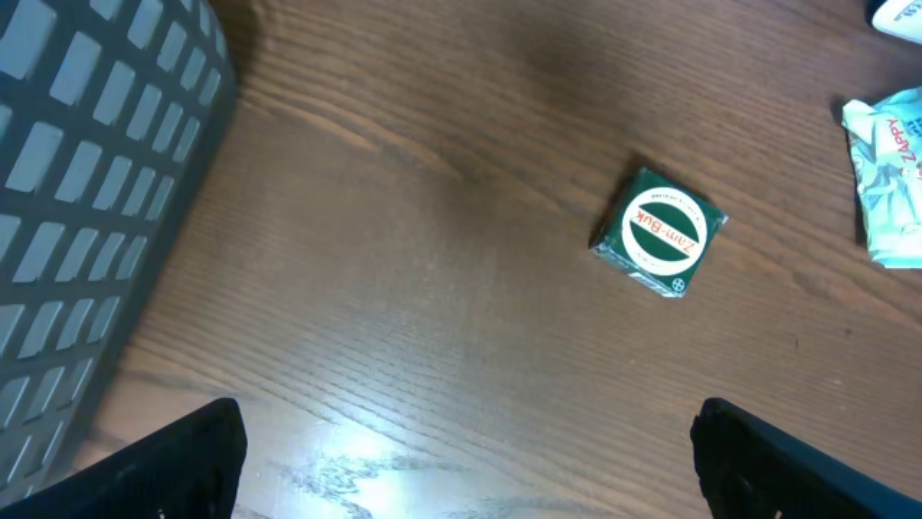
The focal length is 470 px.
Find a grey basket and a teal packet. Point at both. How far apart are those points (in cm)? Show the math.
Grey basket: at (117, 72), depth ≈ 19.1 cm
Teal packet: at (882, 124), depth ≈ 31.5 cm
Gap across the image ≈ 42.8 cm
Depth gap = 31.5 - 19.1 = 12.4 cm
Distance = √(gap across the image² + depth gap²) = √(42.8² + 12.4²) = 44.6 cm
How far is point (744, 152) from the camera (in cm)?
33.1
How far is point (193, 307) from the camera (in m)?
0.305
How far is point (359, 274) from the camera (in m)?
0.312
